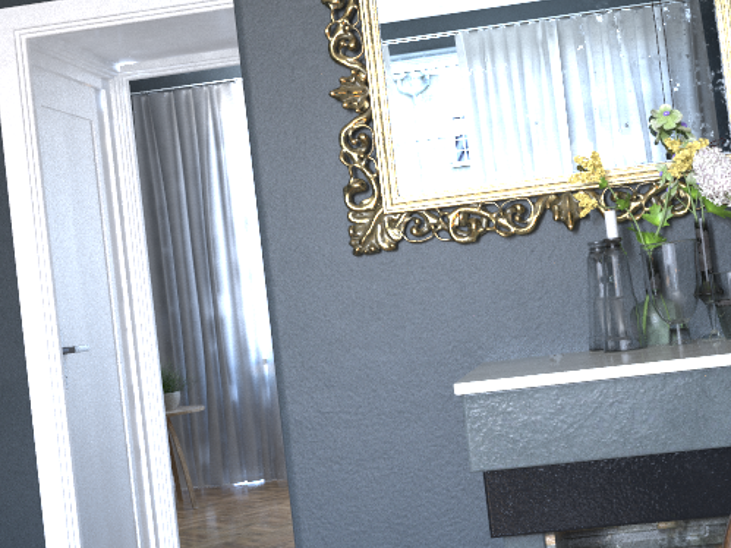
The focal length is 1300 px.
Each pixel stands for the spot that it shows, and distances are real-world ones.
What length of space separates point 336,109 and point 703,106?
87cm

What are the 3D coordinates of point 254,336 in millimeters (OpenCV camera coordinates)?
(-766, 429, 9052)

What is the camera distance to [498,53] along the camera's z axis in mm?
3038

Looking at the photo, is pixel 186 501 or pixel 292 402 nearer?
pixel 292 402

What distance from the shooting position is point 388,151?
308 centimetres

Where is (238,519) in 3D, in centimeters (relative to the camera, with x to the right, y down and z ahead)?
(-72, 140, 749)

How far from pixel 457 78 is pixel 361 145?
279mm

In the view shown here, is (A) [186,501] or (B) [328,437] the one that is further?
(A) [186,501]

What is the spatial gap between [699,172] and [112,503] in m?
3.09

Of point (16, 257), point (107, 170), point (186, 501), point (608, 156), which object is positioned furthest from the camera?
point (186, 501)

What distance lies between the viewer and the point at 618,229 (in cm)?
301

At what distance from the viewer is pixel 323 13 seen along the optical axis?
314 centimetres

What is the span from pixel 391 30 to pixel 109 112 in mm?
2516

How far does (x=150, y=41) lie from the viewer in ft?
16.4

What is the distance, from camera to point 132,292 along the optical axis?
17.6ft

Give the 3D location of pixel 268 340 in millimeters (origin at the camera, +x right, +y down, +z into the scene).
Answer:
(-661, 457, 9003)

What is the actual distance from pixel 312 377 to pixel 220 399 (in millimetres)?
6087

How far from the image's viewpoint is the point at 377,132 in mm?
3078

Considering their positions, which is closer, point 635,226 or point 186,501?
point 635,226

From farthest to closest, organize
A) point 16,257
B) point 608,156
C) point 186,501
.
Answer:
point 186,501 > point 16,257 > point 608,156

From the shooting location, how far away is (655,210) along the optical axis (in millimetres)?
2935

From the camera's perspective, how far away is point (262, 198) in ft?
10.4

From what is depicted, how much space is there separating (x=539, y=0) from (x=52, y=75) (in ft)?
7.95
